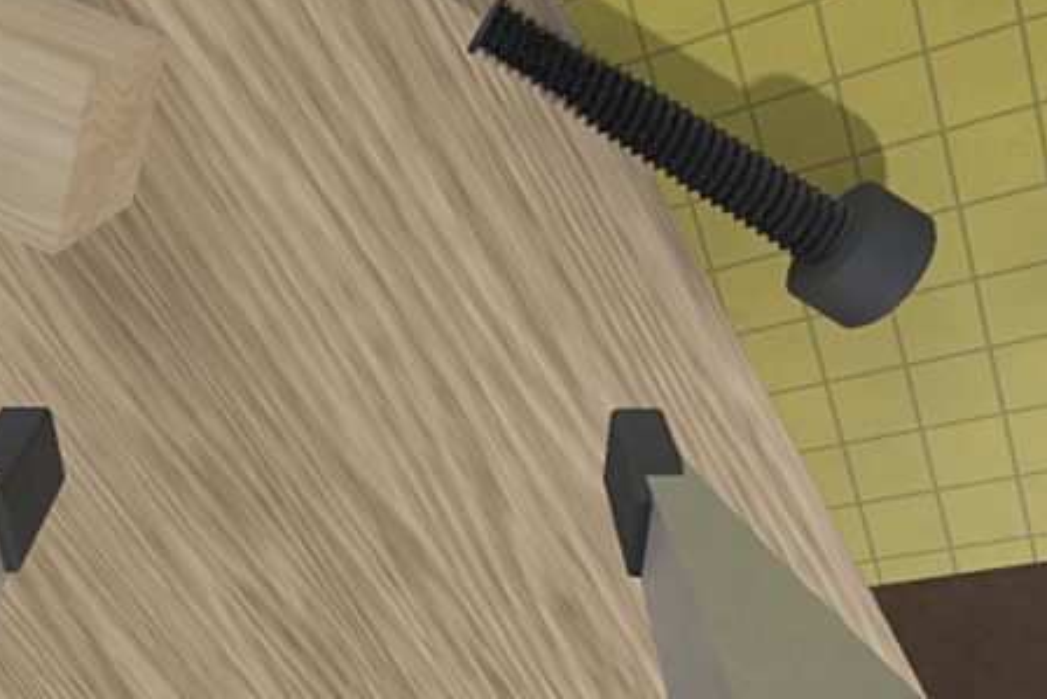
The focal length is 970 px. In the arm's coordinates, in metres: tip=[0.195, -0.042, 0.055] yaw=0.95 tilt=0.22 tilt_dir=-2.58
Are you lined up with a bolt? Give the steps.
Bolt: at (830, 237)
Spot straight below the gripper: (457, 206)
Gap right in the image ~ 0.065 m
Gap up in the image ~ 0.004 m
Image right, in the arm's axes = (cos(yaw), sin(yaw)) = (cos(0.95), sin(0.95)) = (0.582, 0.813)
Image up, in the arm's axes = (-sin(yaw), cos(yaw)) = (-0.813, 0.582)
Move = gap right * image right + gap up * image up = 0.065 * (0.582, 0.813) + 0.004 * (-0.813, 0.582) = (0.035, 0.055) m
New position = tip + move = (0.195, -0.042) + (0.035, 0.055) = (0.230, 0.013) m
Distance to move = sqrt(0.035**2 + 0.055**2) = 0.065 m
Lined up (within 0.02 m)? 0.065 >= 0.02, so no
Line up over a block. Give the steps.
Block: at (12, 104)
Spot straight below the gripper: (457, 206)
Gap right in the image ~ -0.072 m
Gap up in the image ~ 0.023 m
Image right, in the arm's axes = (cos(yaw), sin(yaw)) = (cos(0.95), sin(0.95)) = (0.582, 0.813)
Image up, in the arm's axes = (-sin(yaw), cos(yaw)) = (-0.813, 0.582)
Move = gap right * image right + gap up * image up = -0.072 * (0.582, 0.813) + 0.023 * (-0.813, 0.582) = (-0.061, -0.045) m
New position = tip + move = (0.195, -0.042) + (-0.061, -0.045) = (0.134, -0.087) m
Distance to move = sqrt((-0.061)**2 + (-0.045)**2) = 0.076 m
Lined up before the move (within 0.02 m)? 0.076 >= 0.02, so no
